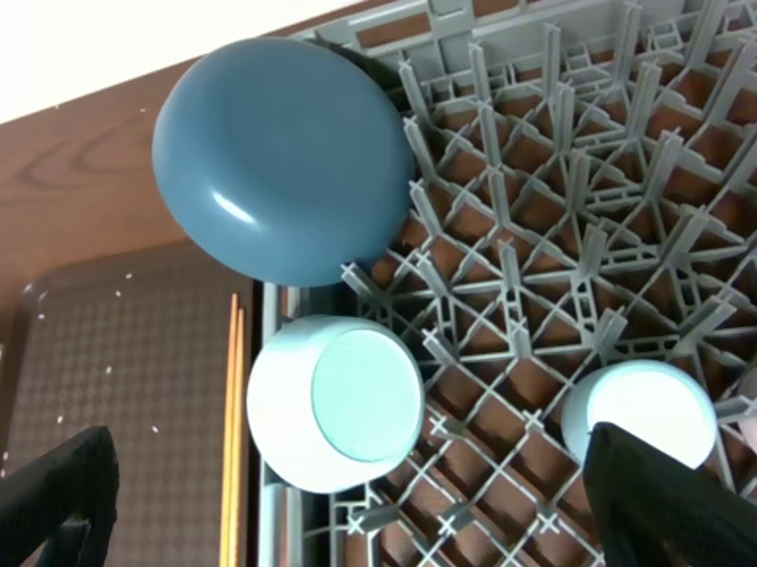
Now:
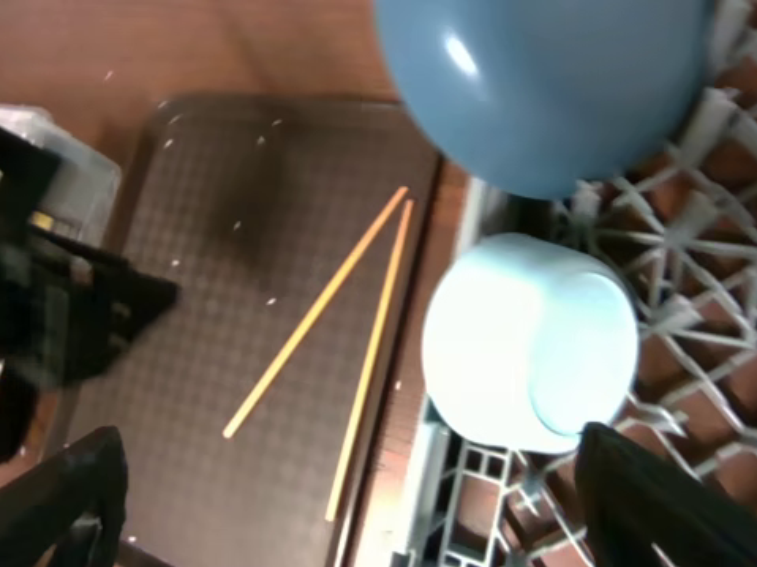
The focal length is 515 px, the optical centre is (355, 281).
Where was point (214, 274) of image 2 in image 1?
[95, 418]
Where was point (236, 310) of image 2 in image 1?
[119, 446]
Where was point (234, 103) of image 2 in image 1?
[95, 267]
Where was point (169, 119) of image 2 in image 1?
[38, 296]
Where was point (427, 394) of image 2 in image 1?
[262, 461]
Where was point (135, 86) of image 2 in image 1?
[5, 273]
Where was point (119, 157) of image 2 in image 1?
[1, 338]
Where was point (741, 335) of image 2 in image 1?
[508, 348]
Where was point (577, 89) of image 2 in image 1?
[311, 202]
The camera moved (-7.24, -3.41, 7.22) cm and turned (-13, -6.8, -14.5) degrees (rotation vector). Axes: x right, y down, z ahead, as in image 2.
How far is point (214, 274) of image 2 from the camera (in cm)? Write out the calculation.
Match in image 1: (95, 418)
Lens distortion: small
Corrected for the turn = (95, 418) rotated by (13, 6.8, 14.5) degrees = (162, 239)
Parallax in x = 162 − 214 = -52 px
Pixels from centre = 162 − 355 = -193 px
Depth = (focal length × move right − pixels from centre × move ahead) ÷ parallax = (515 × (-7.24) − (-193) × 7.22) ÷ (-52) = (-3728.6 − (-1393.46)) ÷ (-52) = -2335.14 ÷ (-52) = 44.9 cm
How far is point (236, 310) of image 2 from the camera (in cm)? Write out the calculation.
Match in image 1: (119, 446)
Lens distortion: small
Corrected for the turn = (119, 446) rotated by (13, 6.8, 14.5) degrees = (179, 269)
Parallax in x = 179 − 236 = -57 px
Pixels from centre = 179 − 355 = -176 px
Depth = (focal length × move right − pixels from centre × move ahead) ÷ parallax = (515 × (-7.24) − (-176) × 7.22) ÷ (-57) = (-3728.6 − (-1270.72)) ÷ (-57) = -2457.88 ÷ (-57) = 43.1 cm
